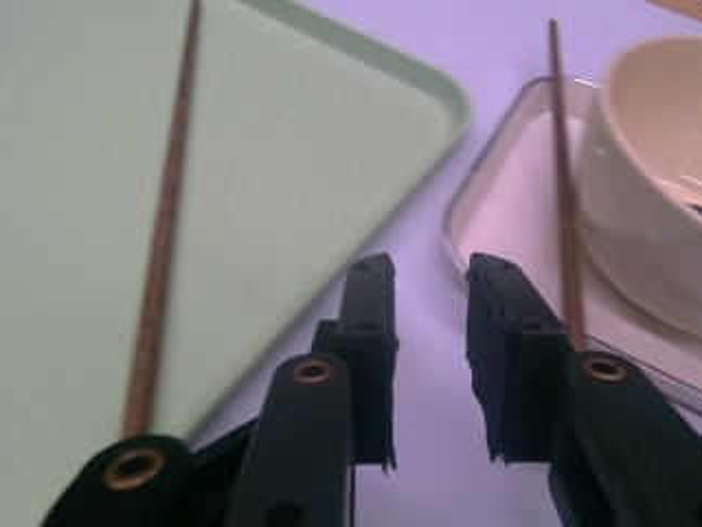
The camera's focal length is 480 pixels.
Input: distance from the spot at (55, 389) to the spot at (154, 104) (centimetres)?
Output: Roughly 13.7cm in a straight line.
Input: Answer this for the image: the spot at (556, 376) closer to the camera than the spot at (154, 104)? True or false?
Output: true
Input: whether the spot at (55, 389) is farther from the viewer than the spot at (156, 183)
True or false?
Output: false
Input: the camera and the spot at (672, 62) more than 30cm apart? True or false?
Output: false
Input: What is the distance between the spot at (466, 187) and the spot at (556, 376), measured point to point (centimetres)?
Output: Looks like 12.9cm.
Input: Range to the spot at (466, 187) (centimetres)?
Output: About 18.9cm from the camera.
